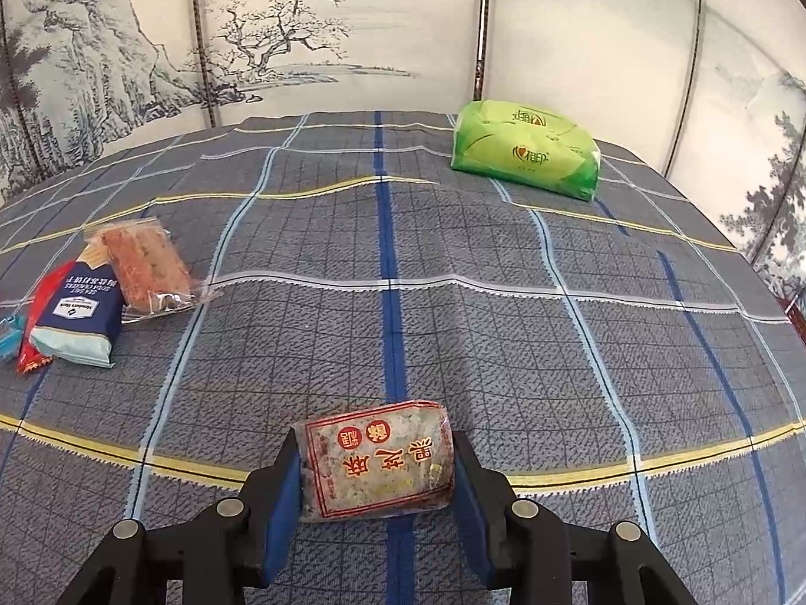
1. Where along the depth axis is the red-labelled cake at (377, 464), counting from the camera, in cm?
10.4
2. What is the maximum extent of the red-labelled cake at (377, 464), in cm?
4.7
